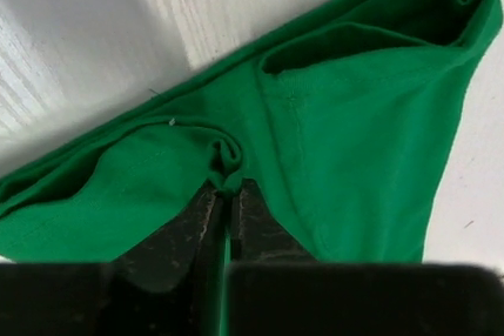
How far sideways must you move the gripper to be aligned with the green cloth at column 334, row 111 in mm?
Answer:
39 millimetres right.
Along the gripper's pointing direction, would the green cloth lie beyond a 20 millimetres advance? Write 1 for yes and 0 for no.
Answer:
1
